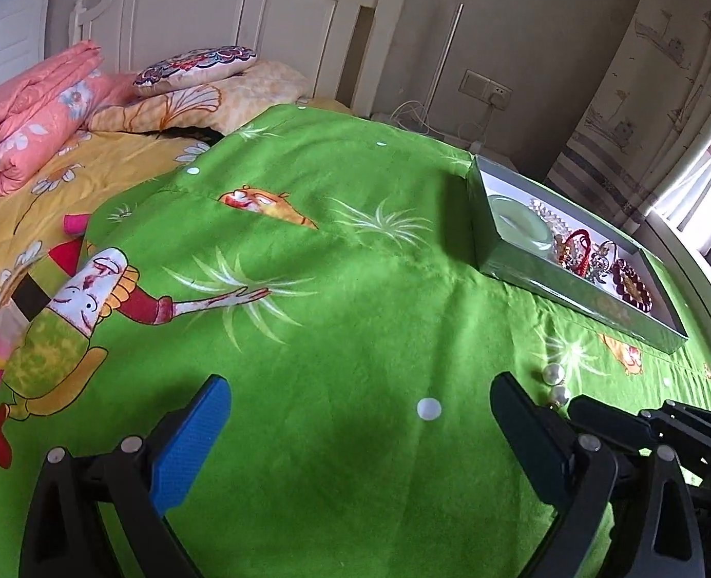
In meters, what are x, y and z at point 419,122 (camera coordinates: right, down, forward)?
(0.202, -0.528, 0.893)

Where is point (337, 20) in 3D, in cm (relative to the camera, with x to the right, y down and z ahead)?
(-6.2, -84.2, 72.4)

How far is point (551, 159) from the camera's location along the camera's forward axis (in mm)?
954

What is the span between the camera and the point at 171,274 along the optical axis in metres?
0.150

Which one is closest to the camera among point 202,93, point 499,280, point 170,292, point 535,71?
point 170,292

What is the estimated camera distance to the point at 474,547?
3.69 inches

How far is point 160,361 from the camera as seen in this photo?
0.394ft

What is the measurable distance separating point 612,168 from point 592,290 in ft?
2.459

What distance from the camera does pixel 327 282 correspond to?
17.5cm

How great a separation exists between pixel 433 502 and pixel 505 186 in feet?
1.079

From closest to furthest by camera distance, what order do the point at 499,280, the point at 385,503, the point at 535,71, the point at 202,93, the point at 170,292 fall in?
the point at 385,503
the point at 170,292
the point at 499,280
the point at 202,93
the point at 535,71

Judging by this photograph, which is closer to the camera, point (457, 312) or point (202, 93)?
point (457, 312)

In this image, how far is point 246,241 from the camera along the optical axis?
0.181 m

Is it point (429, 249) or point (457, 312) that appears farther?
point (429, 249)

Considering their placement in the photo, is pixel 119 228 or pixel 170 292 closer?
pixel 170 292

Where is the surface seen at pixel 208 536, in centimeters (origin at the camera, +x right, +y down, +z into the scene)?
(-5.5, 9.1, 8.0)

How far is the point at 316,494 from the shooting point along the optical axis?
0.103m

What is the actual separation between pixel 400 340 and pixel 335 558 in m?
0.110

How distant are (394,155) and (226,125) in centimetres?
48.9

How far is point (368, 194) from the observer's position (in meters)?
0.252

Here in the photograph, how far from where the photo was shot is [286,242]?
189 mm

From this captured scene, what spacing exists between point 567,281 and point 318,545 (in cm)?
22.9

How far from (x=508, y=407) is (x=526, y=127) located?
1.151m
